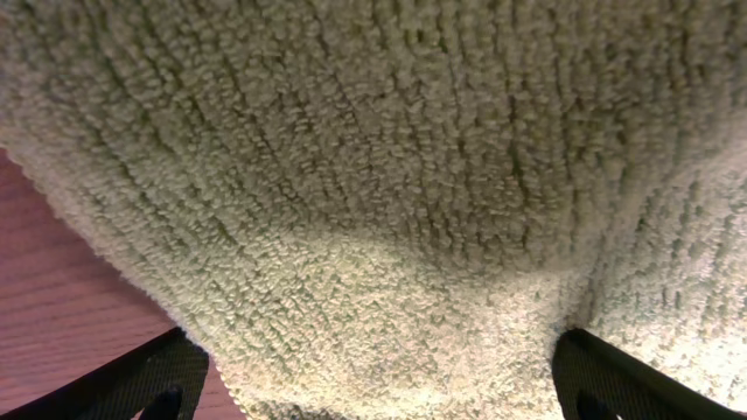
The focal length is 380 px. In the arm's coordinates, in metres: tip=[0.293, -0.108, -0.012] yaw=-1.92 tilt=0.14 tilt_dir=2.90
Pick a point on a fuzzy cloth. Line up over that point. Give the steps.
Fuzzy cloth: pixel (395, 182)
Spot straight below the gripper: (372, 345)
Gap right in the image ≈ 0.004 m
Gap up in the image ≈ 0.047 m
Image right, in the arm's axes = (cos(yaw), sin(yaw)) = (cos(-1.92), sin(-1.92)) = (-0.342, -0.940)
Image up, in the arm's axes = (-sin(yaw), cos(yaw)) = (0.940, -0.342)
Move = gap right × image right + gap up × image up = 0.004 × (-0.342, -0.940) + 0.047 × (0.940, -0.342) = (0.043, -0.020) m
Target = tip + move = (0.293, -0.108) + (0.043, -0.020) = (0.336, -0.128) m
Distance to move = √(0.043² + (-0.020)²) = 0.047 m
Already lined up (within 0.02 m)? 0.047 ≥ 0.02, so no
